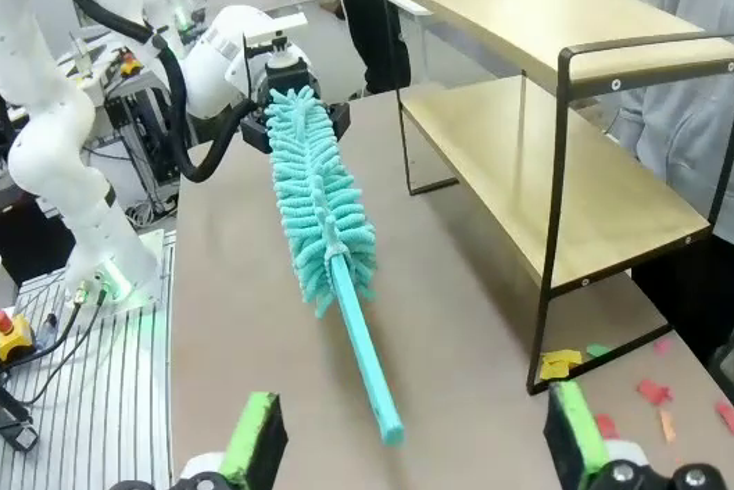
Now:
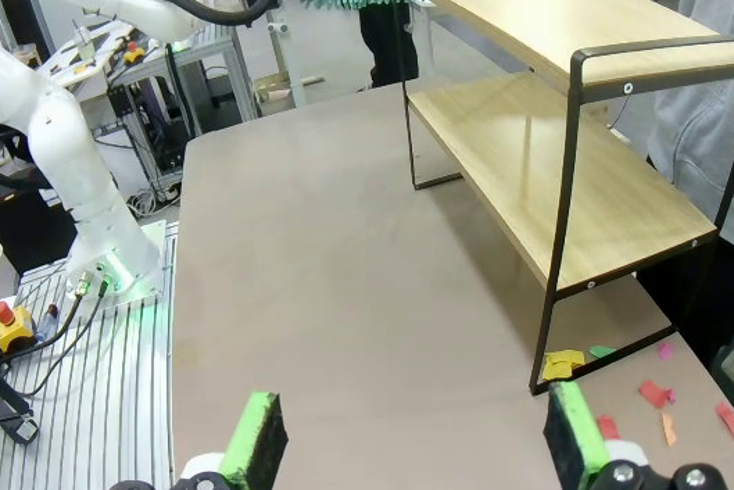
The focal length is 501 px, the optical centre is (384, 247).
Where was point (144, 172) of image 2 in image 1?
[142, 184]
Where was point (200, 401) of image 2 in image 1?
[199, 406]
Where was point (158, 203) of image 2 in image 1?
[156, 214]
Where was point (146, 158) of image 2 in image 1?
[143, 170]
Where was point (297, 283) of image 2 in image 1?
[294, 289]
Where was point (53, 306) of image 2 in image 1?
[52, 315]
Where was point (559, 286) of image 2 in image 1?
[554, 284]
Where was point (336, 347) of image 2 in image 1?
[334, 351]
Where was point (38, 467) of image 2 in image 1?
[37, 473]
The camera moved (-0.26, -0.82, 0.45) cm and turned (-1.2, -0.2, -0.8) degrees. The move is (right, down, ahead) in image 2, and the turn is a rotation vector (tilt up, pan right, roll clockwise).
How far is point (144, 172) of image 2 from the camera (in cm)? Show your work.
In image 1: (142, 184)
Lens distortion: too large to triangulate
Estimated depth ~ 232.9 cm
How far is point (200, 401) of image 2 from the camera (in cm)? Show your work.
In image 1: (199, 406)
Lens distortion: too large to triangulate
Estimated depth ~ 54.6 cm
